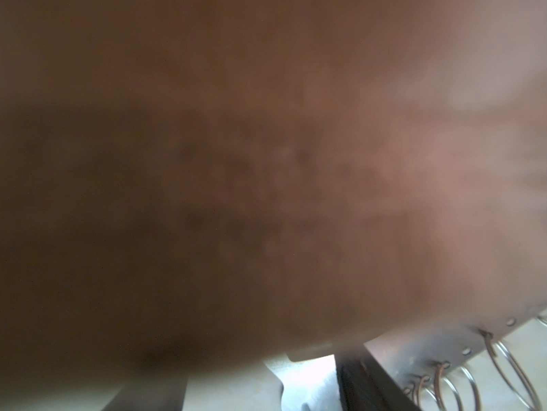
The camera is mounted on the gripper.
- estimated 3D distance, point [515, 358] to point [434, 376]: 3.4 cm
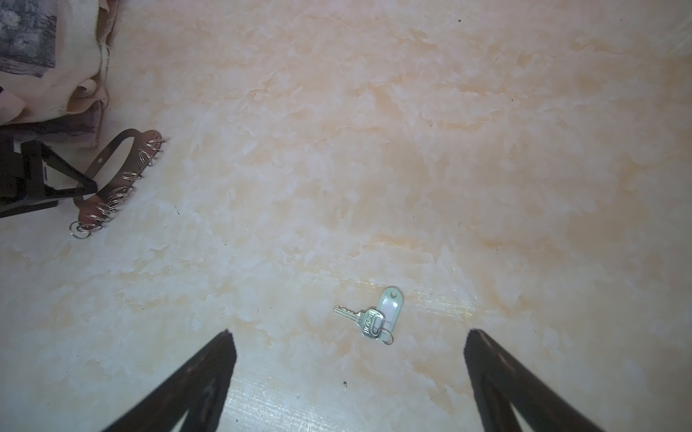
- estimated 3D distance, point [363, 152] to point [418, 270]: 14.3 cm
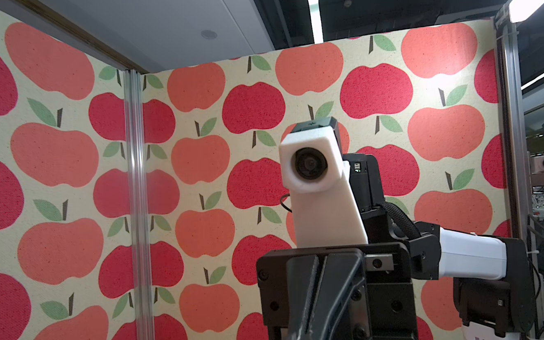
- estimated 3D distance, point [510, 29] to point [312, 79]: 49.6 cm
